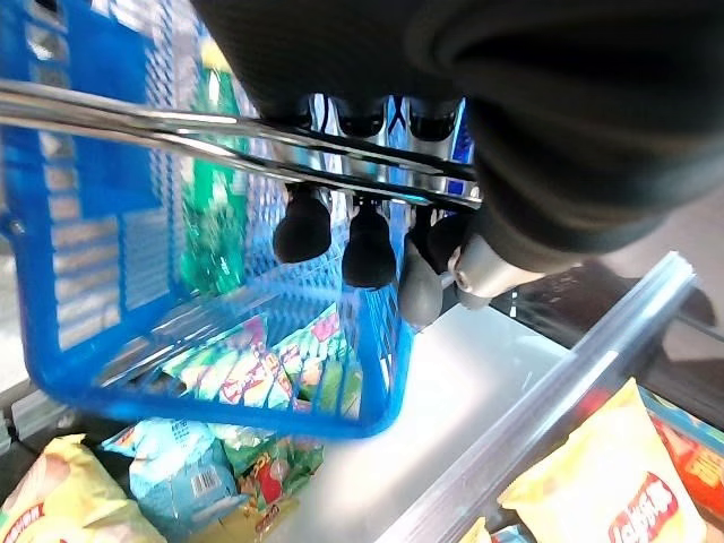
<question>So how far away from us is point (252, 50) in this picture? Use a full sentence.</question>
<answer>In this image, the depth of point (252, 50) is roughly 2.7 in.</answer>
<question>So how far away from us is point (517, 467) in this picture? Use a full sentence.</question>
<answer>In this image, the depth of point (517, 467) is roughly 13.2 in.</answer>
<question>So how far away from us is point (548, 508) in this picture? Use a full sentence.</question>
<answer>In this image, the depth of point (548, 508) is roughly 12.8 in.</answer>
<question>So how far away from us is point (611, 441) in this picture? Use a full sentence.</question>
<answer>In this image, the depth of point (611, 441) is roughly 13.7 in.</answer>
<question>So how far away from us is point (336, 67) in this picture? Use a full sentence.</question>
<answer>In this image, the depth of point (336, 67) is roughly 2.8 in.</answer>
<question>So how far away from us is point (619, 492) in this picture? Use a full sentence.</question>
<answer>In this image, the depth of point (619, 492) is roughly 13.1 in.</answer>
